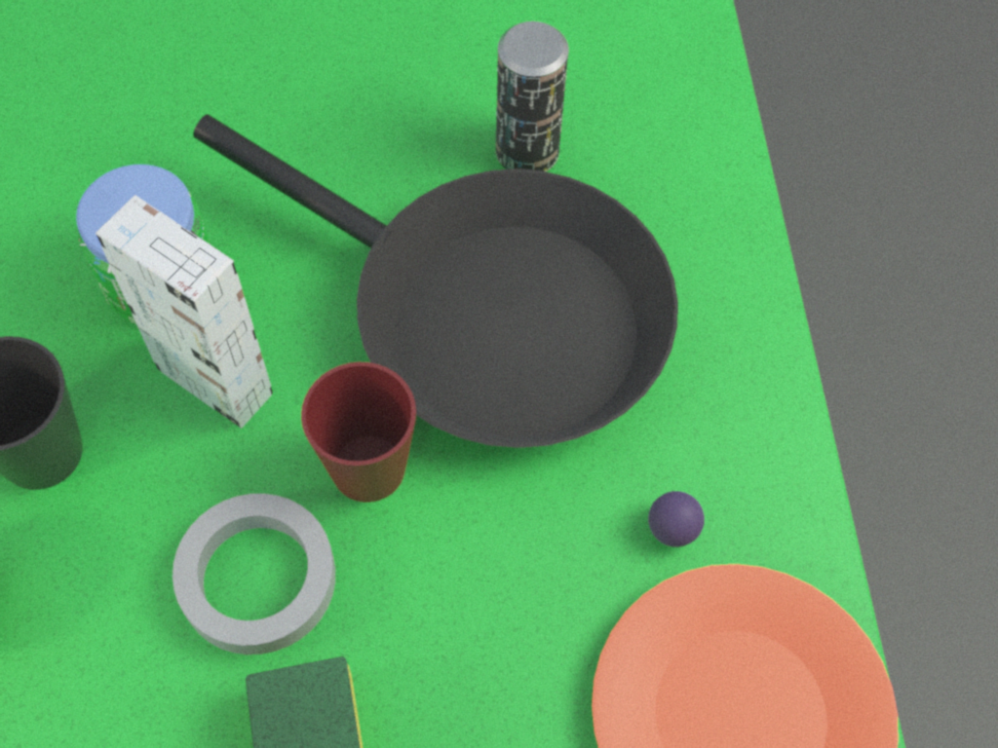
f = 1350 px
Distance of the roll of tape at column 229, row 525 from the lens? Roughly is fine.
95cm.
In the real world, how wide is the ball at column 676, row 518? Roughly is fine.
4cm.
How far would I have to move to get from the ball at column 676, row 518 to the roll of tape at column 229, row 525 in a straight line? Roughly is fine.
31cm.
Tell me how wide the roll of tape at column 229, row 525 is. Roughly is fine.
11cm.
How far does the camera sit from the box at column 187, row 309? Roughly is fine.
86cm.
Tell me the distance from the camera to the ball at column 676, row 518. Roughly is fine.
93cm.
